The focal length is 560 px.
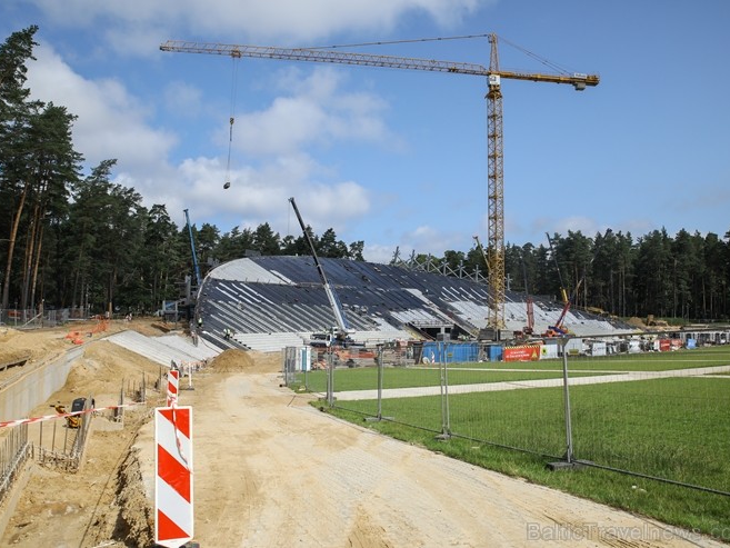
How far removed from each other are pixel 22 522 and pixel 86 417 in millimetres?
4782

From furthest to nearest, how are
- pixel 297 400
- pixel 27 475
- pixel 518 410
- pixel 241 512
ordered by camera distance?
pixel 297 400, pixel 518 410, pixel 27 475, pixel 241 512

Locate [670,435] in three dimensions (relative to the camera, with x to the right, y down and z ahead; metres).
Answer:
(5.69, 3.00, 10.36)

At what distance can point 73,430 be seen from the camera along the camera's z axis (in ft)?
49.2

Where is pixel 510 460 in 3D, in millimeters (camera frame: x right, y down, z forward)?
(2437, 3128, 9317)

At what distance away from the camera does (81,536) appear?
23.9 feet

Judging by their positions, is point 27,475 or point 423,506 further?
point 27,475

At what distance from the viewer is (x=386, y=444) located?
1153cm

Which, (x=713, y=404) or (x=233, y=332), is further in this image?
(x=233, y=332)

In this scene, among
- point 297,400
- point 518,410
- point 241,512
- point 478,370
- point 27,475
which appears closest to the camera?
point 241,512

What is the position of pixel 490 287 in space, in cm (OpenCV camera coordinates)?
(1788, 192, 7923)

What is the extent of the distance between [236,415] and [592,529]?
1349 cm

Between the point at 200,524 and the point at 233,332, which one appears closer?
the point at 200,524

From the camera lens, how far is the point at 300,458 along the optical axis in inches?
413

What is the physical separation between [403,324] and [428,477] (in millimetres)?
64476

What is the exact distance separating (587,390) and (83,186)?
7541 centimetres

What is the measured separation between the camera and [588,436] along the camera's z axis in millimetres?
10269

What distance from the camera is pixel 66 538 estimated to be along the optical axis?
7249mm

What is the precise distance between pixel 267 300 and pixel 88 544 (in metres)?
60.2

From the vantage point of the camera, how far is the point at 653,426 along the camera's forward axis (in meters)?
10.7

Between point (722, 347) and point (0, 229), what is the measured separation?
65.3m

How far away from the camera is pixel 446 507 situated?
6.99 metres

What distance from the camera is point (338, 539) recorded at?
19.5 feet
